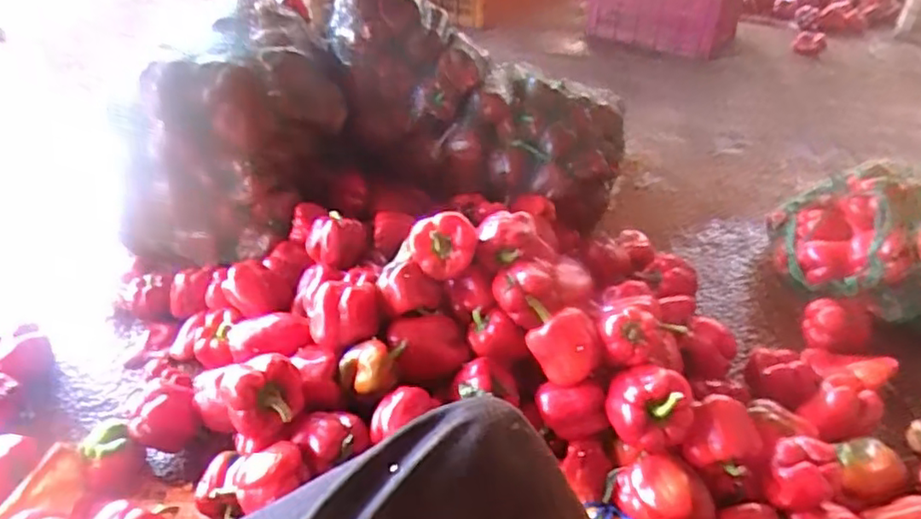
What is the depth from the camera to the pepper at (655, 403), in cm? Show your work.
Edges: (605, 408), (692, 408)
True size parallel to the image plane ≈ 11.2 cm
Size in the image = 692 − 605 = 87 px
Focal length ≈ 630 px
Depth = focal length × true size / size in the image = 630 × 11.2 / 87 = 81.1 cm
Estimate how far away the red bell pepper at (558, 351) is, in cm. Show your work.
Edges: (549, 317), (587, 378)
True size parallel to the image plane ≈ 9.6 cm
Size in the image = √((587 − 549)² + (378 − 317)²) = 72 px
Depth = focal length × true size / size in the image = 630 × 9.6 / 72 = 84.0 cm
